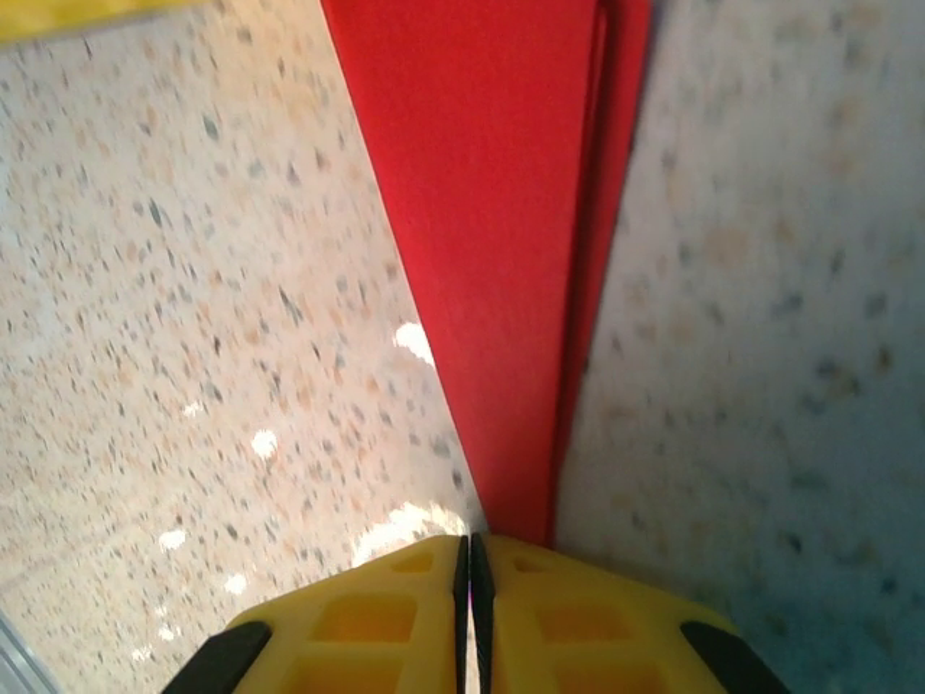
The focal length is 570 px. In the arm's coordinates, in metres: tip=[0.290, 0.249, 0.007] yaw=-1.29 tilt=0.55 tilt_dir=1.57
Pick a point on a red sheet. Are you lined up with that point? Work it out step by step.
Red sheet: at (496, 107)
Going straight down, the gripper lands at: (476, 558)
Offset right in the image ≈ 0.004 m
Offset up in the image ≈ 0.069 m
Image right, in the arm's axes = (cos(yaw), sin(yaw)) = (cos(-1.29), sin(-1.29)) = (0.277, -0.961)
Image up, in the arm's axes = (-sin(yaw), cos(yaw)) = (0.961, 0.277)
Move = offset right * image right + offset up * image up = 0.004 * (0.277, -0.961) + 0.069 * (0.961, 0.277) = (0.067, 0.015) m
New position = tip + move = (0.290, 0.249) + (0.067, 0.015) = (0.357, 0.264) m
Distance to move = sqrt(0.067^2 + 0.015^2) = 0.069 m
Lined up (within 0.02 m)? 0.069 >= 0.02, so no
